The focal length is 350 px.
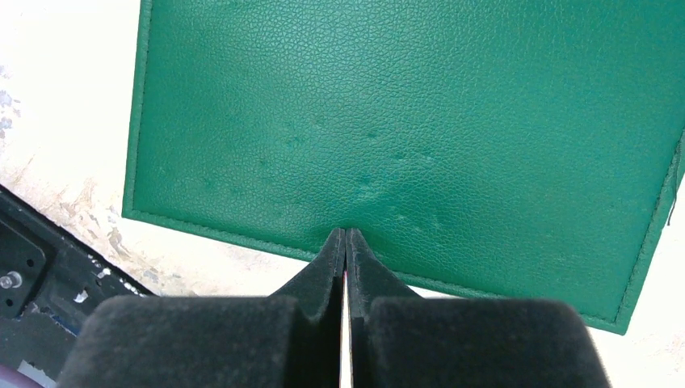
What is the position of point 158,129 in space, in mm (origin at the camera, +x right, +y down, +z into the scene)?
(-84, -31, 153)

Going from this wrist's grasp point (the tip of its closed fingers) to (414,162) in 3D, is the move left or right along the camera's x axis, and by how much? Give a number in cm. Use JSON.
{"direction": "right", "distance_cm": 2.8}

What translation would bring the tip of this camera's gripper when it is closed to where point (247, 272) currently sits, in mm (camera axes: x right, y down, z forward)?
(-72, 38, 106)

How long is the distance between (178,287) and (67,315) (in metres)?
0.098

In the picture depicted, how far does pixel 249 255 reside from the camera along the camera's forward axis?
0.253m

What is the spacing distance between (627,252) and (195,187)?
0.181 metres

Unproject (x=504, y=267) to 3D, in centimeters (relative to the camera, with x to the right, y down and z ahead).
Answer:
(6.4, 2.8, 14.3)

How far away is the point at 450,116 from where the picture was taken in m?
0.138

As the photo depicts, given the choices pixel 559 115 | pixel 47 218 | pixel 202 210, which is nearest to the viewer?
pixel 559 115

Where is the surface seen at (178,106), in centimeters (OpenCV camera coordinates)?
(-7.3, -4.0, 15.0)

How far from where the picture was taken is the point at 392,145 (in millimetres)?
142

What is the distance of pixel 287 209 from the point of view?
15.1 centimetres

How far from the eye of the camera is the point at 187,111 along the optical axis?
0.493ft

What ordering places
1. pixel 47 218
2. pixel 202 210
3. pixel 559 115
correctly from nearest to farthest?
pixel 559 115 < pixel 202 210 < pixel 47 218

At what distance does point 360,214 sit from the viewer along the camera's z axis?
0.148m

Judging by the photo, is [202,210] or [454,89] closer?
[454,89]

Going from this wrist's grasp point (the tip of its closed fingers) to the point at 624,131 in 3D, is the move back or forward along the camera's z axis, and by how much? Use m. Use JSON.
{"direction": "back", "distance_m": 0.018}

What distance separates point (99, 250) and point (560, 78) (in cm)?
31.6

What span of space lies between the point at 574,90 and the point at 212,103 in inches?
5.69

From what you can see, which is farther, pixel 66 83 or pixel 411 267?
pixel 66 83

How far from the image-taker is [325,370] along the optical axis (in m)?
0.062

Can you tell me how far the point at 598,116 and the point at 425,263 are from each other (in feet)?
0.286

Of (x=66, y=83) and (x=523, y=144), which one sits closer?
(x=523, y=144)

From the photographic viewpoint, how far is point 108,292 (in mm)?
269

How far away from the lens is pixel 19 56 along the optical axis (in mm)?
250

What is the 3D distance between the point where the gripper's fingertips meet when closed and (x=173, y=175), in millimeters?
81

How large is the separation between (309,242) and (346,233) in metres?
0.023
